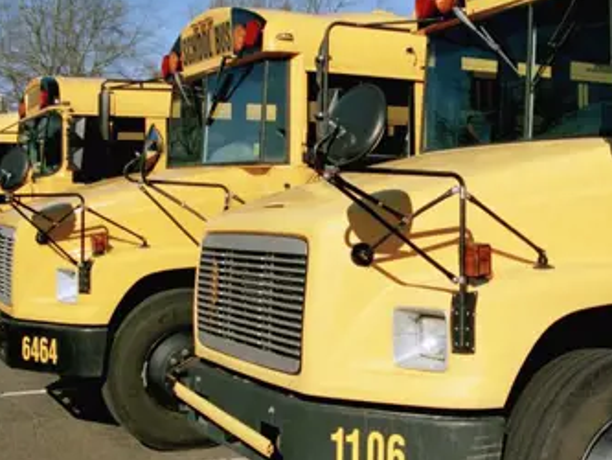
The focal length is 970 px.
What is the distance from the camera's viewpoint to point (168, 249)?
5903 millimetres

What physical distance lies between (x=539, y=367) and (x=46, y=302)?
336 centimetres

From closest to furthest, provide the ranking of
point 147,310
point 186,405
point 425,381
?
point 425,381 → point 186,405 → point 147,310

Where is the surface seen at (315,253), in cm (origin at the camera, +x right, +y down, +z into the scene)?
(3, 8, 340)

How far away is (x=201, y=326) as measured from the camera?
14.2 ft

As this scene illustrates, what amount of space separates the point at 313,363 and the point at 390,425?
38 centimetres

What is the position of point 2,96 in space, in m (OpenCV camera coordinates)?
(-11.63, -5.14, 39.52)

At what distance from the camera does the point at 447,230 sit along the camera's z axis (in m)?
3.33

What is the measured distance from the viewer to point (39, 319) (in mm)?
5778

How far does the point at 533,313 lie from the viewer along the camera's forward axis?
10.1 feet

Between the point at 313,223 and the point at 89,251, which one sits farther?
the point at 89,251

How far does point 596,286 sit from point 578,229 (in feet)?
0.93

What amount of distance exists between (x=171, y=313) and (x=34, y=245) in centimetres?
93

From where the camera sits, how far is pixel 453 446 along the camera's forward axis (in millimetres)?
2995

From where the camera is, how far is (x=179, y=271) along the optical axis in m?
5.95

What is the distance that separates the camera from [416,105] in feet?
20.2

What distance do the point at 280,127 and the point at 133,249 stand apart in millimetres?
1182

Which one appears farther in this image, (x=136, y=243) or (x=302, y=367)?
(x=136, y=243)

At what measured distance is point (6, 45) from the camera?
129 ft

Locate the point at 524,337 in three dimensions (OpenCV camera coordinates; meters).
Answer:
(0.70, 0.34, 3.05)

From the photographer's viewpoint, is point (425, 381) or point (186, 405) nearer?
point (425, 381)

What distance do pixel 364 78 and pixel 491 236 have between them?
3281 mm

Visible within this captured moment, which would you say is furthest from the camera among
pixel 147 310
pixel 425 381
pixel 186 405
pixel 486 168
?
pixel 147 310
